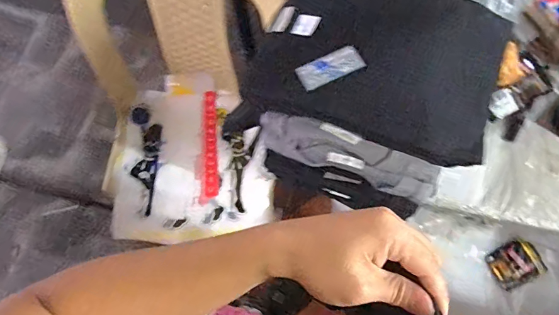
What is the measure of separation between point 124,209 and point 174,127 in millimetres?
230

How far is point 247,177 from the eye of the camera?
0.95m

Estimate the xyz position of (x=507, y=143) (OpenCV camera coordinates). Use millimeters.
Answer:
(348, -22, 634)

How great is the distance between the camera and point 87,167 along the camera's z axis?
63.52 inches

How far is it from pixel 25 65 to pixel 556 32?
74.64 inches

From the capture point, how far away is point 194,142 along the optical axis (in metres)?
1.01

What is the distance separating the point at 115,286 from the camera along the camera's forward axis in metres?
0.32

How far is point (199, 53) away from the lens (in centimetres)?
98.5

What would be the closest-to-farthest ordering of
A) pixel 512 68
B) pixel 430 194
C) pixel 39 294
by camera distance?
pixel 39 294
pixel 430 194
pixel 512 68

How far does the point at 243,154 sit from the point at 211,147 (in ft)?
0.27

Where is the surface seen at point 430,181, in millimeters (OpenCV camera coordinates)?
(177, 28, 483)

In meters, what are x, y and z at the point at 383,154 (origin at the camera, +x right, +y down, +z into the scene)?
(0.118, -0.004, 0.471)

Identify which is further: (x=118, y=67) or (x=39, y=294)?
(x=118, y=67)

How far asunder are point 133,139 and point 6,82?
1.12m

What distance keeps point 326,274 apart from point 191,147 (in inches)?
30.20

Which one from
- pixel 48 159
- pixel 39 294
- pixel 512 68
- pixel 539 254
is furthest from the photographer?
pixel 48 159

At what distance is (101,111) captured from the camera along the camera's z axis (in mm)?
1590

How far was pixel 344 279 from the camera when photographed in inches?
11.29

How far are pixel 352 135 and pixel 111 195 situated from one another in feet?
2.33

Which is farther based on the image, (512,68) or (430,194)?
(512,68)

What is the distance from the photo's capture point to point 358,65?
0.47 m

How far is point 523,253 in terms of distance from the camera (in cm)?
89.4

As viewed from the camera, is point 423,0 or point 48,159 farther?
point 48,159
